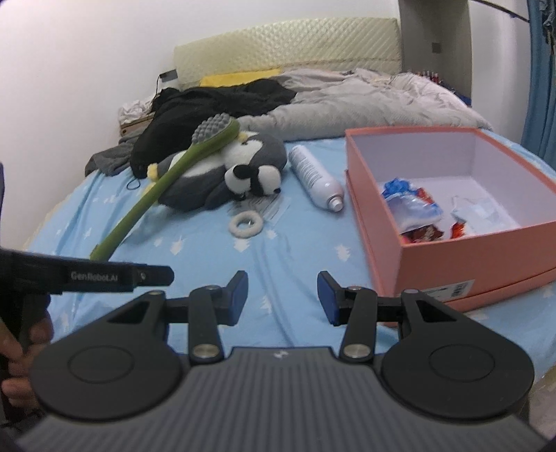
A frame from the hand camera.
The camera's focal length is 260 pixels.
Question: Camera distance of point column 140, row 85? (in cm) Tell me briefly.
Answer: Somewhere near 178.0 centimeters.

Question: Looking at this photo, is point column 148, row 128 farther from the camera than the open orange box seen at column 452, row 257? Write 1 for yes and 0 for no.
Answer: 1

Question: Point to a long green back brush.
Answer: column 163, row 184

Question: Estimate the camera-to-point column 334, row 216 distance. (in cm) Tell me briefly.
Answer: Around 44.3 centimeters.

